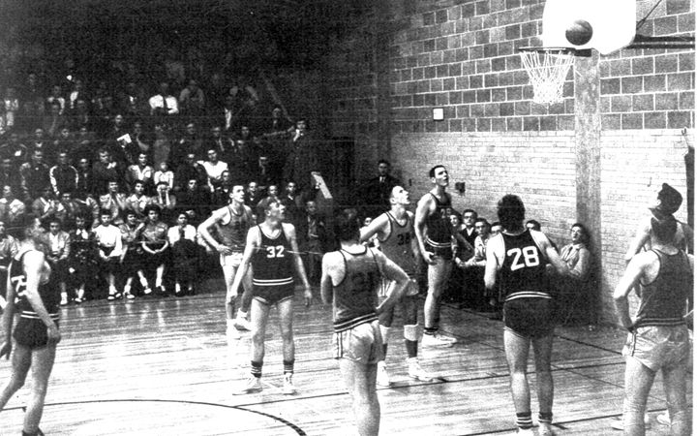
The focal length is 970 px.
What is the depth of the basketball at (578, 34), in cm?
763.7
